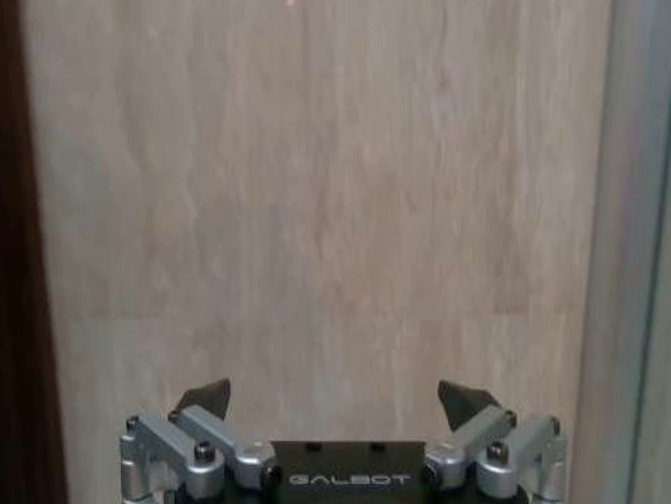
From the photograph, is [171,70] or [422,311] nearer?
[171,70]

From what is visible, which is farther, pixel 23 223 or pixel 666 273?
pixel 666 273

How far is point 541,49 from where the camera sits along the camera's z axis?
1.233 feet

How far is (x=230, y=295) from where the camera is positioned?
1.277 feet

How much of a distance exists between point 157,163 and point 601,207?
38.6 cm

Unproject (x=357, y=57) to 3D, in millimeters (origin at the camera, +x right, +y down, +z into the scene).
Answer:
(19, -123, 368)

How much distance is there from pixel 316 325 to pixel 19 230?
26.1 centimetres

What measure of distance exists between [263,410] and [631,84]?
374mm

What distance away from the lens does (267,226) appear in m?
0.383

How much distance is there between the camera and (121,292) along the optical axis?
38.3 cm

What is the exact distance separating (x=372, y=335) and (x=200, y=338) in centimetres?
15.7

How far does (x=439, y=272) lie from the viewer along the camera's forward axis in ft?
1.303

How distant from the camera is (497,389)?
1.358ft

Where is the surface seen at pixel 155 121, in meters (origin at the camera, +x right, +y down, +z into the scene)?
(-0.155, -0.084, 0.365)

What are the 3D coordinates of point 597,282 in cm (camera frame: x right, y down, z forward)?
(23.0, 2.0, 39.2)

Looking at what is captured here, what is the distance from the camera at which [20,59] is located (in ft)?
1.125

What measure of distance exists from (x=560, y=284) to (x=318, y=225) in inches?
8.78

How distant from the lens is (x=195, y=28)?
35.7 centimetres

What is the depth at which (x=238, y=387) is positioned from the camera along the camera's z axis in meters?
0.401

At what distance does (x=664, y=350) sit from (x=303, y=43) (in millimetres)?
387
